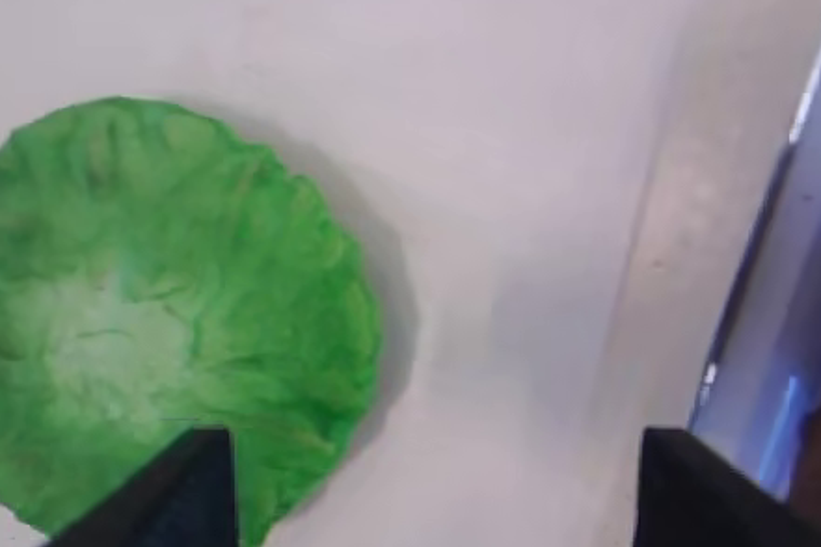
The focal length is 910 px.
the lettuce horizontal side vs hand - Left
